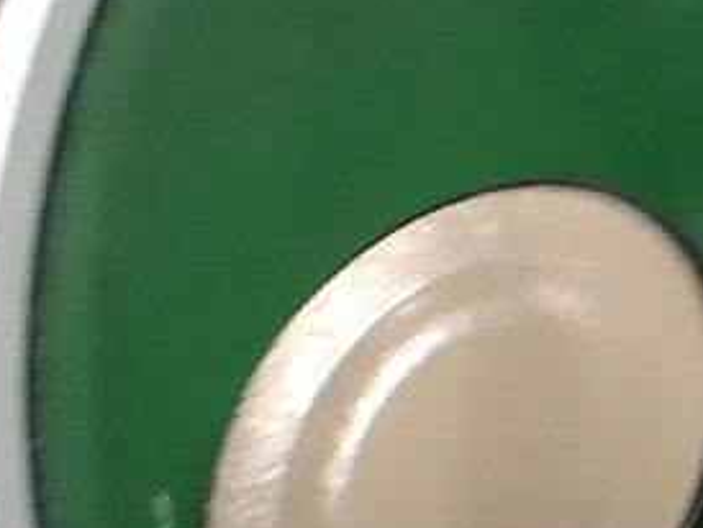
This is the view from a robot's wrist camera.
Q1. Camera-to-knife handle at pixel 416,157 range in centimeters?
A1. There isn't a knife handle in this view.

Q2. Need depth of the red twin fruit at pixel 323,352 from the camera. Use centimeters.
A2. This image doesn't seem to have a red twin fruit in it.

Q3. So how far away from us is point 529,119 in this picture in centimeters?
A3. That's 58.6 cm.

